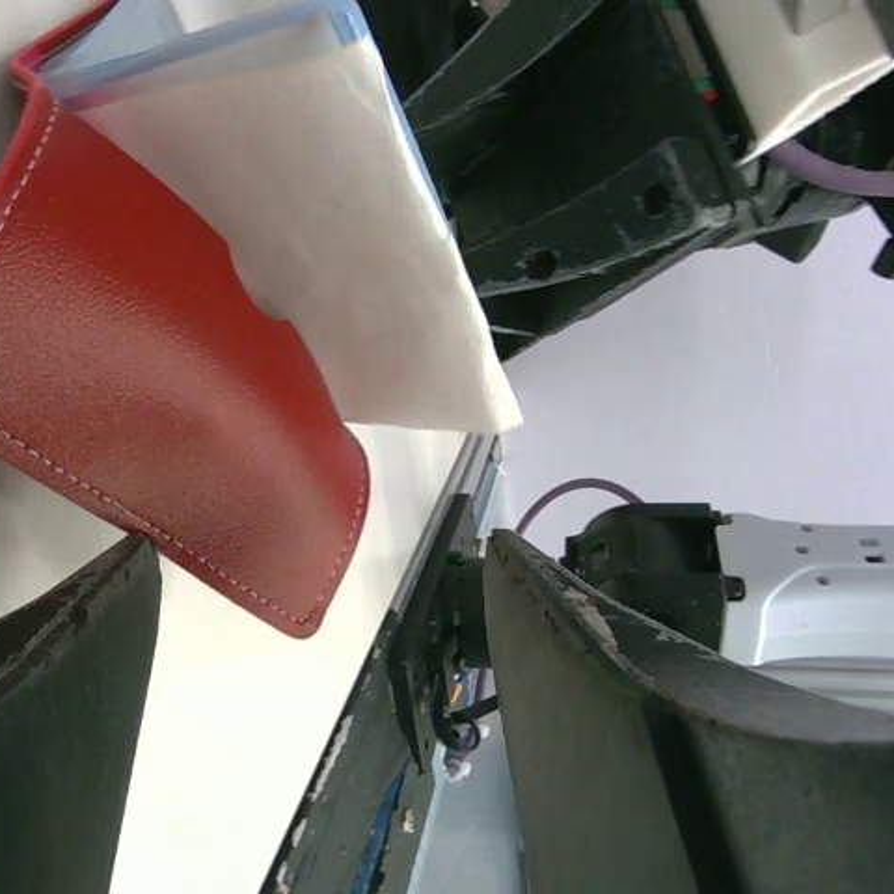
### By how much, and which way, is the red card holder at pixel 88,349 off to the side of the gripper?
3.7 cm left, more or less.

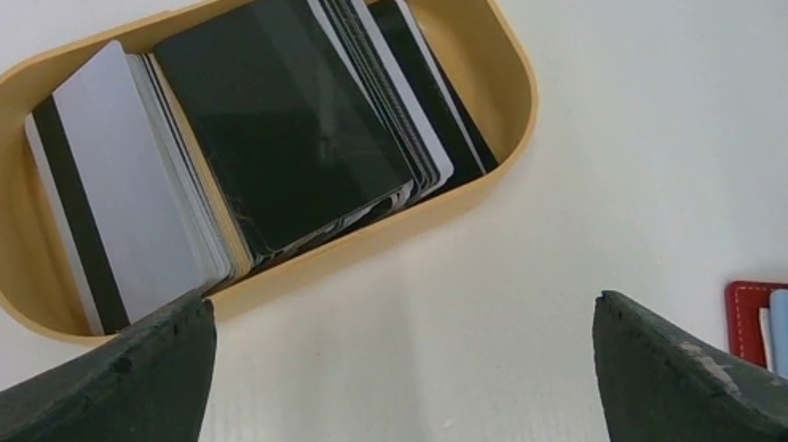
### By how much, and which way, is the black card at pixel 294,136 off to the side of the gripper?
3.6 cm left, more or less.

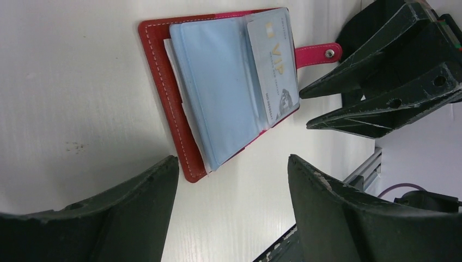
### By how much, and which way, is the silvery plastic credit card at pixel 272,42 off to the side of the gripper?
3.4 cm right, more or less.

